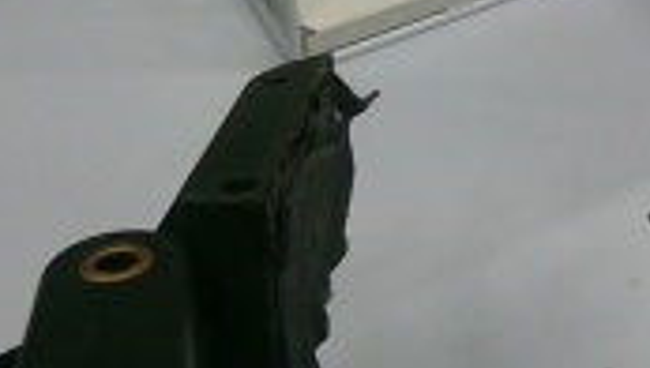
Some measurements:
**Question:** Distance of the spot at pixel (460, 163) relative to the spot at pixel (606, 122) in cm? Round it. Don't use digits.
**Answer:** five centimetres

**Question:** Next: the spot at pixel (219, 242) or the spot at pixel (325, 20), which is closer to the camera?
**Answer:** the spot at pixel (219, 242)

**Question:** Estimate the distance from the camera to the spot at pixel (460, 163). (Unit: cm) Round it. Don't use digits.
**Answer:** twenty-three centimetres

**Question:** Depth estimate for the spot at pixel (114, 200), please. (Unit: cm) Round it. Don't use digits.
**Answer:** twenty-three centimetres

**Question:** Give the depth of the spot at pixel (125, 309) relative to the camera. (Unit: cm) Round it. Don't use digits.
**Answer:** seven centimetres

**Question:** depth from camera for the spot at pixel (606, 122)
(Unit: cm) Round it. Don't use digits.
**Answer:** twenty-three centimetres

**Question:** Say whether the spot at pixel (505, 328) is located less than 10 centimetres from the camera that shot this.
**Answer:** no

